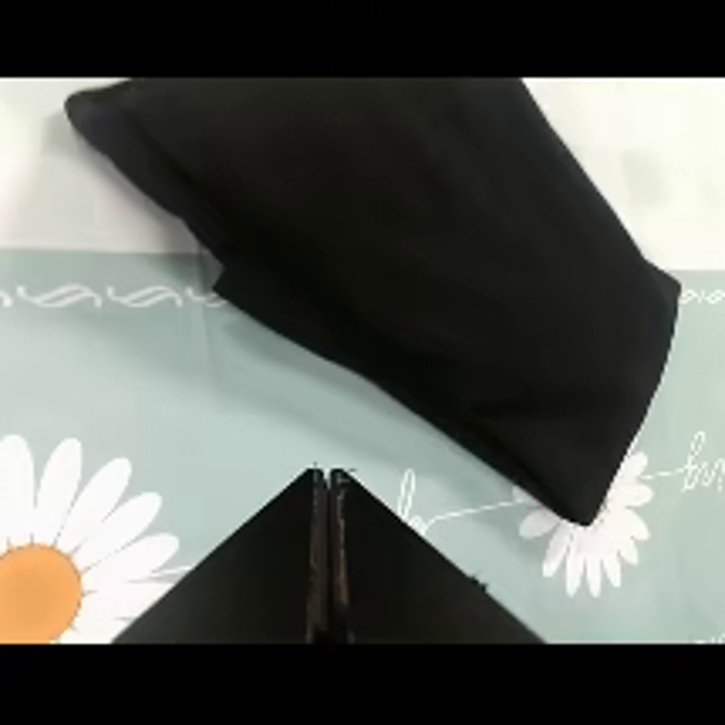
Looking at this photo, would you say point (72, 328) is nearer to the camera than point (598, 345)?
yep
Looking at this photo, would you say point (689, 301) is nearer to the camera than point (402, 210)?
nope
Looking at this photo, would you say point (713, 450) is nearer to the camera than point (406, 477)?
nope
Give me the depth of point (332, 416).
The depth is 379 mm.
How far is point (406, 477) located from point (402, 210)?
Roughly 134 mm in a straight line.
